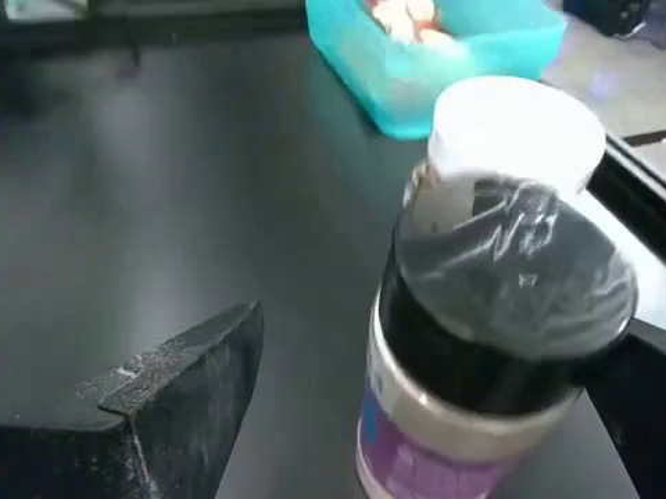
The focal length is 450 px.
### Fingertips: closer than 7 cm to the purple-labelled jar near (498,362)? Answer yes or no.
yes

